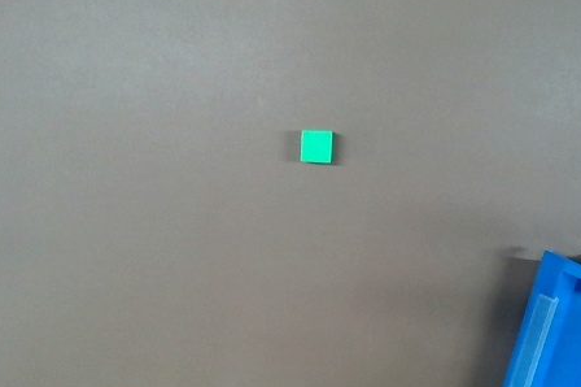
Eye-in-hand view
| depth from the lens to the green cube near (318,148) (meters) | 0.555 |
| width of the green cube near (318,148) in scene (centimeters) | 3.8 |
